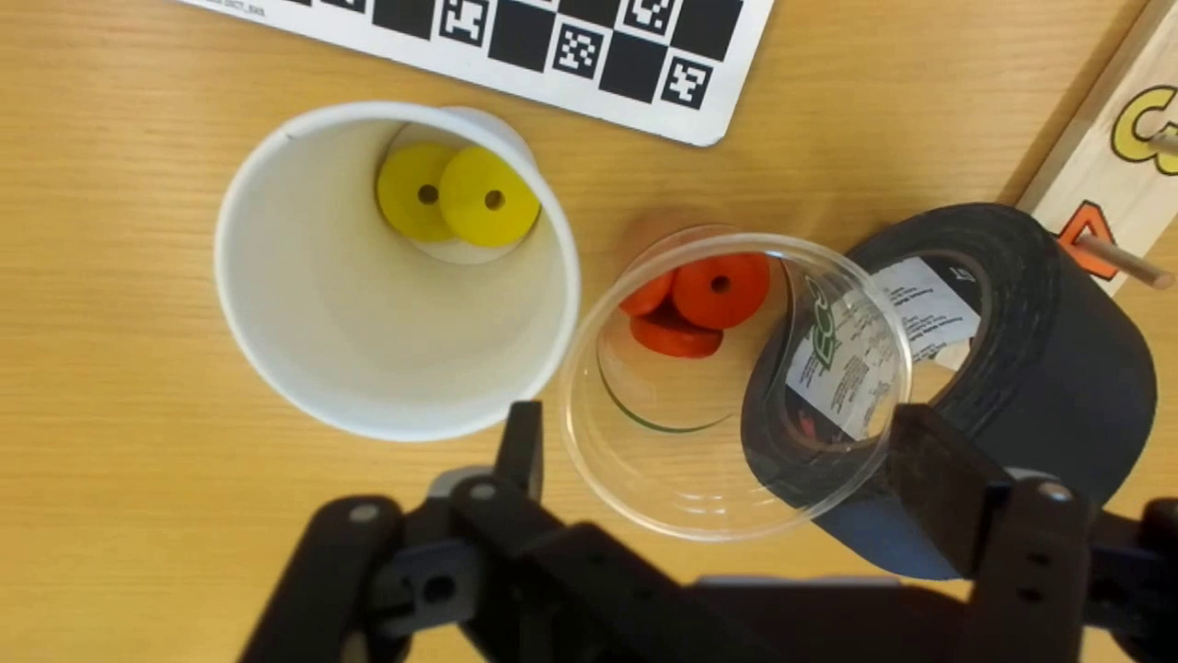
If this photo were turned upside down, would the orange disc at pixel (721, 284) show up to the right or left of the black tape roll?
right
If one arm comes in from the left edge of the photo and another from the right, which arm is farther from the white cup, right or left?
right
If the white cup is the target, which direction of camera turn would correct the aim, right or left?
left
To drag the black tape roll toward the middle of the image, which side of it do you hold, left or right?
left
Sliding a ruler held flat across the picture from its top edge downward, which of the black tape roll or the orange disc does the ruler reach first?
the orange disc
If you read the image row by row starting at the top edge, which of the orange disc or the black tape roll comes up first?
the orange disc
